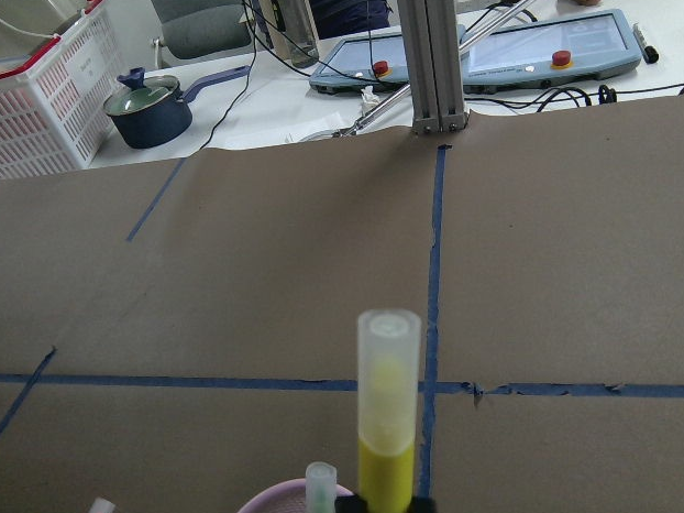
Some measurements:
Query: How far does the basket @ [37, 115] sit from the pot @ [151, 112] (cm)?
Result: 20.4 centimeters
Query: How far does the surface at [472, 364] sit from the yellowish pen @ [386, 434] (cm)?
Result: 28.2 centimeters
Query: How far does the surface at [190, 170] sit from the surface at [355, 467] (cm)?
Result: 54.1 centimeters
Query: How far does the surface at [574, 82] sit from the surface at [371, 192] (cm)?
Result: 48.0 centimeters
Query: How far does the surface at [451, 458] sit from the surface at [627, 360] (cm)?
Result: 15.2 centimeters
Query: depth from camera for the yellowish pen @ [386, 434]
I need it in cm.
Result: 14.4 centimeters
